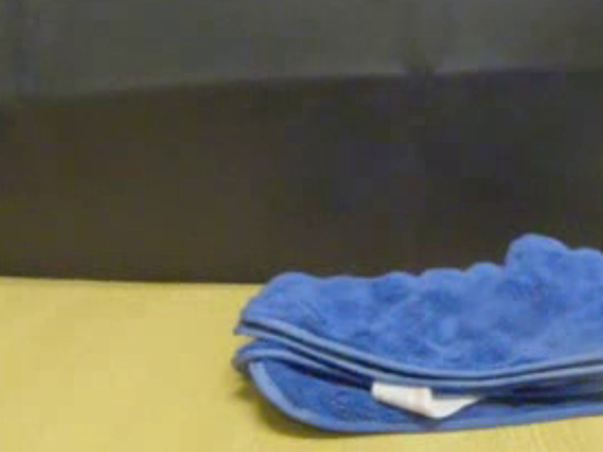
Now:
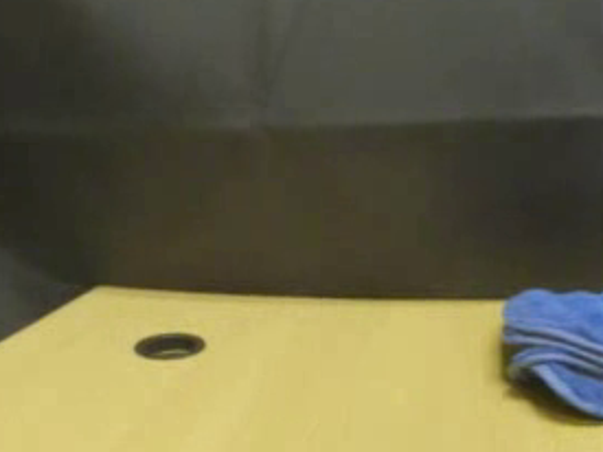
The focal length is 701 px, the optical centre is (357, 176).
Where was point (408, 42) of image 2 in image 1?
[168, 1]
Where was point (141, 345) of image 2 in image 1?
out of view
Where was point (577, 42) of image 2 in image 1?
out of view
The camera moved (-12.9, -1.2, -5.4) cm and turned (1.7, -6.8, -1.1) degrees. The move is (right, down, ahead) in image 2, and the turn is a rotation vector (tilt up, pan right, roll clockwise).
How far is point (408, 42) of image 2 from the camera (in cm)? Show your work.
Same point in image 1: (168, 1)
Lens distortion: too large to triangulate
Depth by eye ≈ 60.0 cm
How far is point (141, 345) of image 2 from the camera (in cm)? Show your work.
Same point in image 1: out of view, so can't triangulate
Depth by eye ≈ 53.4 cm
